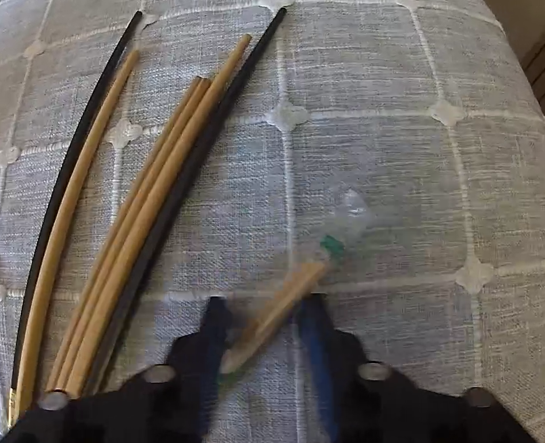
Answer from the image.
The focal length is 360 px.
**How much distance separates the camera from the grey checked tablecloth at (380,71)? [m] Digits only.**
0.142

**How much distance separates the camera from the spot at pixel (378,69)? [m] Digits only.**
0.142

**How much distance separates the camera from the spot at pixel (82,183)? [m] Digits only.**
0.137

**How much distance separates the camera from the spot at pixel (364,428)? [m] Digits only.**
0.064

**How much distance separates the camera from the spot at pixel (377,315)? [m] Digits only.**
0.122

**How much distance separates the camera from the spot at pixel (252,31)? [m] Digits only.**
0.150

